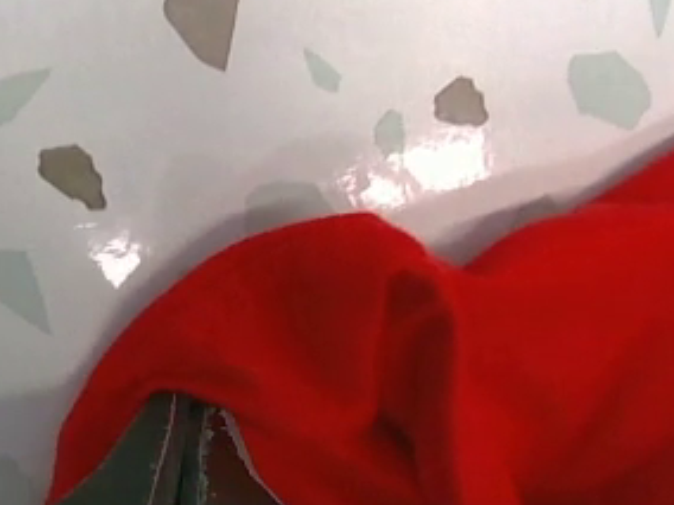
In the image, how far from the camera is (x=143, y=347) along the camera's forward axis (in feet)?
0.47

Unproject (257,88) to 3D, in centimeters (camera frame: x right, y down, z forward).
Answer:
(-1.3, -2.6, 14.6)

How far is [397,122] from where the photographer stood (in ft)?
0.52

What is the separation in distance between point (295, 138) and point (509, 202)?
45 millimetres

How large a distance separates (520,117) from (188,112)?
6.2 cm

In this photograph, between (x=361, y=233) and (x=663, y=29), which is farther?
(x=663, y=29)

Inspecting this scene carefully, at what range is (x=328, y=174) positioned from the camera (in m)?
0.15

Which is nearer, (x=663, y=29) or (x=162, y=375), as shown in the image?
(x=162, y=375)

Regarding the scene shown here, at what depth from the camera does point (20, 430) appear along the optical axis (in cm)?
14.3

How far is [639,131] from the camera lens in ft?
0.60

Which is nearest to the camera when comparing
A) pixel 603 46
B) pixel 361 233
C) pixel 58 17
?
pixel 58 17

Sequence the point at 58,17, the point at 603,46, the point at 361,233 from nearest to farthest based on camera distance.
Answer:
the point at 58,17, the point at 361,233, the point at 603,46

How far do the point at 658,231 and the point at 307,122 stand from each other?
6.9 centimetres

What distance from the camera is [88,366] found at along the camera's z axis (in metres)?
0.14

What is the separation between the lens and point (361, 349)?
15.3cm

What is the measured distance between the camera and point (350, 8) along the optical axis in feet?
0.49

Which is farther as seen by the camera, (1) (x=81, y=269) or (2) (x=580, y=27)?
(2) (x=580, y=27)

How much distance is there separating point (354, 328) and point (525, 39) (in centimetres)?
5.9

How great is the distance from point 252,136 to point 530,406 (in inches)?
2.85

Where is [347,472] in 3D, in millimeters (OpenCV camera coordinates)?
(2, 38, 160)

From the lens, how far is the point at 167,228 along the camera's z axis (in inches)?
5.71

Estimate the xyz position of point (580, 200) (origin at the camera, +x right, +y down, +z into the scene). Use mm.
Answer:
(45, -10, 180)
